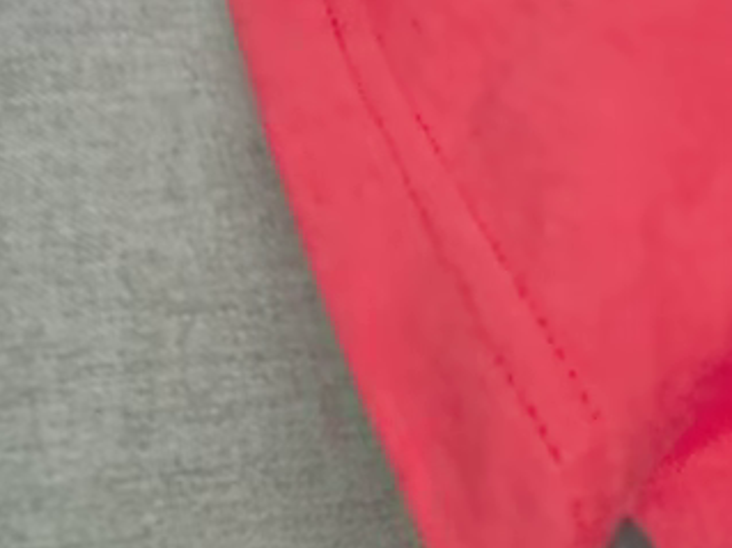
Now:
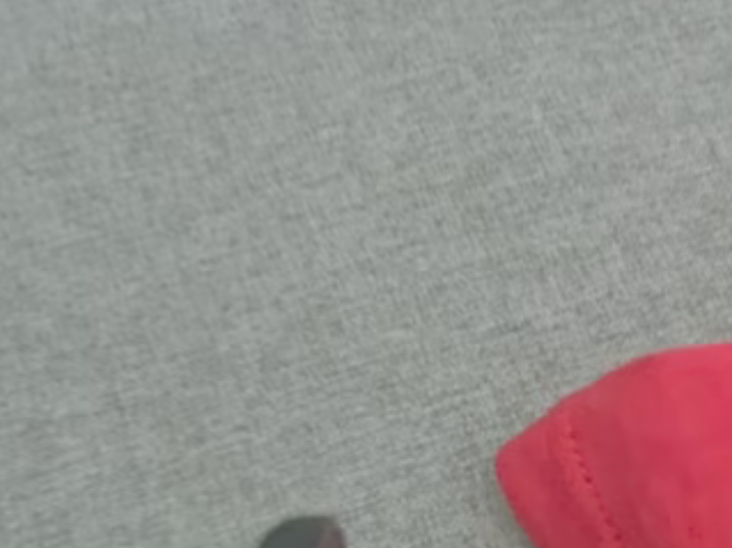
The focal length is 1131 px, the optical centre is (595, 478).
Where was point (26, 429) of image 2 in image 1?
out of view
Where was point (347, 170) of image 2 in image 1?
out of view
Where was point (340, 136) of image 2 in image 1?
out of view
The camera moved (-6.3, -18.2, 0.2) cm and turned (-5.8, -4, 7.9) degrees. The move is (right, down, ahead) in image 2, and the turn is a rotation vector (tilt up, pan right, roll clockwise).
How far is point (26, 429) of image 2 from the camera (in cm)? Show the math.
Same point in image 1: out of view, so can't triangulate
Depth ≈ 18.8 cm
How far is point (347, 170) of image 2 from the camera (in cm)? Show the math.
Same point in image 1: out of view, so can't triangulate
Depth ≈ 21.0 cm
